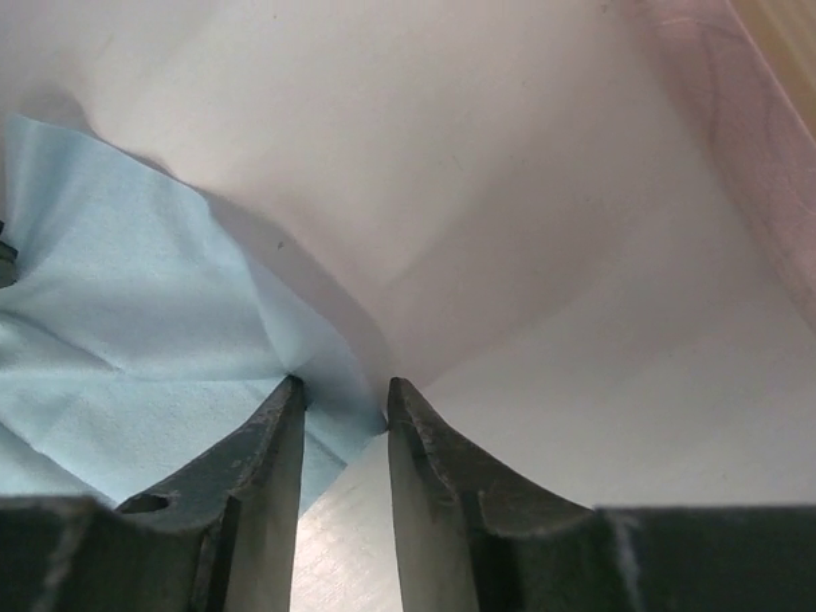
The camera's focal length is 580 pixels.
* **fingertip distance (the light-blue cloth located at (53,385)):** 0.08 m
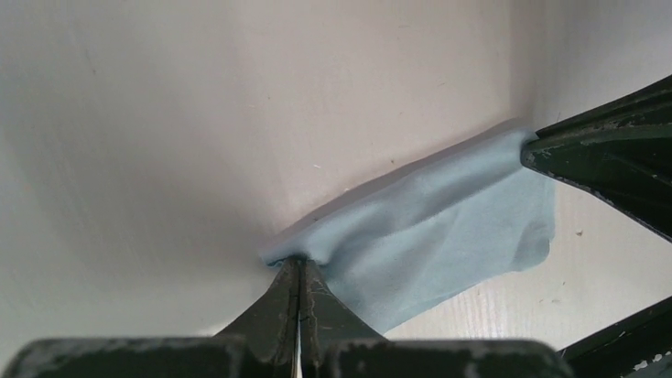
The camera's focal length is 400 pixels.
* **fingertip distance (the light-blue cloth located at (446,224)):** 0.07 m
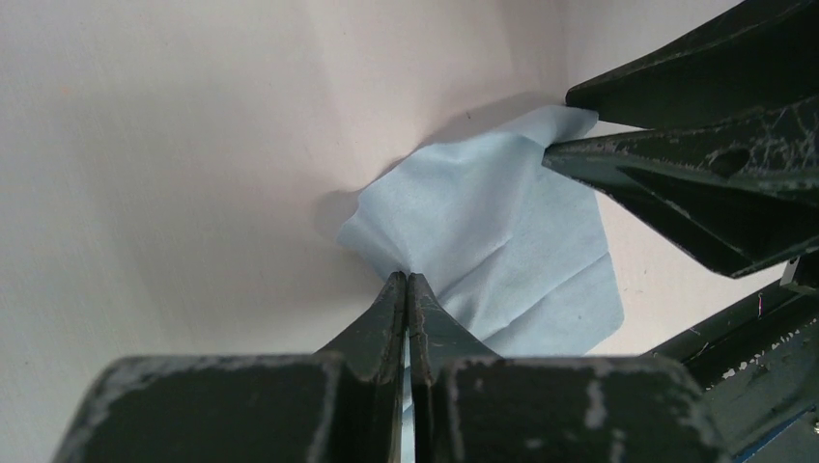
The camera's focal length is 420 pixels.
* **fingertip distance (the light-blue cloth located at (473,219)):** 0.04 m
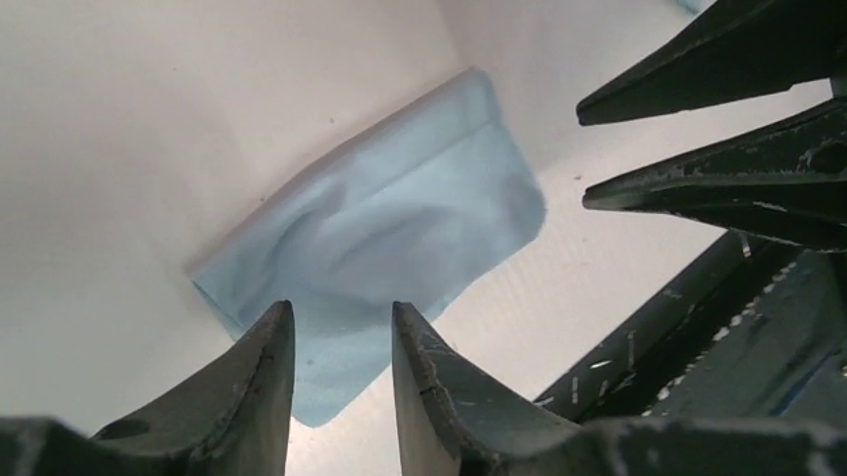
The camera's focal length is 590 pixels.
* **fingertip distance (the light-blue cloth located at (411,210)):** 0.08 m
